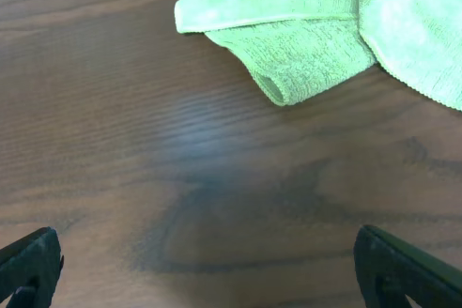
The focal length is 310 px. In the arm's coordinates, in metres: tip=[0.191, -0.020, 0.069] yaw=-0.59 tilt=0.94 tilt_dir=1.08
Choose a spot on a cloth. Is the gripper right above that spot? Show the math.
Cloth: at (306, 23)
Spot straight below the gripper: (220, 274)
Gap right in the picture ≈ 0.067 m
Gap up in the picture ≈ 0.166 m
Picture right, in the arm's axes = (cos(yaw), sin(yaw)) = (cos(-0.59), sin(-0.59)) = (0.831, -0.556)
Picture up, in the arm's axes = (-sin(yaw), cos(yaw)) = (0.556, 0.831)
Move = gap right × picture right + gap up × picture up = 0.067 × (0.831, -0.556) + 0.166 × (0.556, 0.831) = (0.148, 0.101) m
New position = tip + move = (0.191, -0.020) + (0.148, 0.101) = (0.339, 0.081) m
Length of the move = √(0.148² + 0.101²) = 0.179 m
Lined up (within 0.02 m)? 0.179 ≥ 0.02, so no
